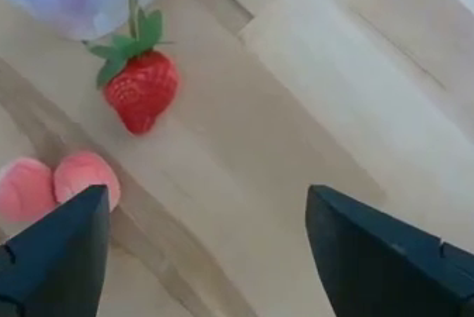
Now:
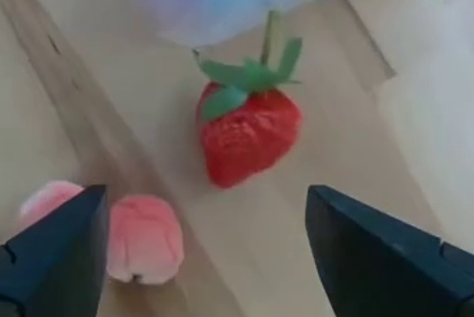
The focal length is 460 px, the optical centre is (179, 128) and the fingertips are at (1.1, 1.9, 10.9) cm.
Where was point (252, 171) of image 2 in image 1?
[153, 115]
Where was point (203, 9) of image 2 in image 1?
[82, 10]
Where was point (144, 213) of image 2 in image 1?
[80, 162]
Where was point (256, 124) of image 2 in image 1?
[136, 79]
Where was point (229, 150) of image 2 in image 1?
[124, 102]
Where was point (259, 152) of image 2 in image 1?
[147, 99]
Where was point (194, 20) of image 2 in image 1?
[81, 20]
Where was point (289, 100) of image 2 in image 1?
[163, 57]
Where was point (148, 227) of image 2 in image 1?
[83, 170]
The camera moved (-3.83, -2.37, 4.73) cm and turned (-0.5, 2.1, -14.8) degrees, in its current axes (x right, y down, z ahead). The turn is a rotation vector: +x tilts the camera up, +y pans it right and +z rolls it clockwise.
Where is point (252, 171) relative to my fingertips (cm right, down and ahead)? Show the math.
In image 1: (153, 115)
Lens distortion: small
With the camera's turn undone = (153, 115) rotated by (0.5, -2.1, 14.8) degrees = (141, 103)
Shift in x = 141 − 252 = -111 px
Pixels from centre = 141 − 179 = -38 px
Depth = (focal length × move right − pixels from centre × move ahead) / shift = (460 × (-3.83) − (-38) × 4.73) / (-111) = (-1761.8 − (-179.74)) / (-111) = -1582.06 / (-111) = 14.3 cm
Right of the camera = (x − centre x) × depth / focal length = (252 − 179) × 14.3 / 460 = 2.3 cm
Down from the camera = (y − centre y) × depth / focal length = (171 − 128) × 14.3 / 460 = 1.3 cm
Offset = (right, down, depth) − fingertips = (2.3, 1.3, 14.3) − (1.1, 1.9, 10.9) = (1.2, -0.6, 3.4) cm
Would the fingertips close on that exact spot? no
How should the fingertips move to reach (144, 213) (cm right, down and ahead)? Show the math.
In image 1: (80, 162)
Lens distortion: small
With the camera's turn undone = (80, 162) rotated by (0.5, -2.1, 14.8) degrees = (57, 129)
Shift in x = 57 − 144 = -87 px
Pixels from centre = 57 − 179 = -122 px
Depth = (focal length × move right − pixels from centre × move ahead) / shift = (460 × (-3.83) − (-122) × 4.73) / (-87) = (-1761.8 − (-577.06)) / (-87) = -1184.74 / (-87) = 13.6 cm
Right of the camera = (x − centre x) × depth / focal length = (144 − 179) × 13.6 / 460 = -1.0 cm
Down from the camera = (y − centre y) × depth / focal length = (213 − 128) × 13.6 / 460 = 2.5 cm
Offset = (right, down, depth) − fingertips = (-1.0, 2.5, 13.6) − (1.1, 1.9, 10.9) = (-2.1, 0.6, 2.7) cm
Would the fingertips close on that exact spot? no
